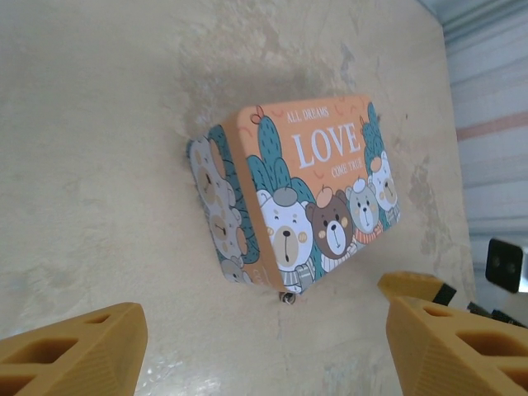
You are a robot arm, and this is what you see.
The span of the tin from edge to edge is 12.8cm.
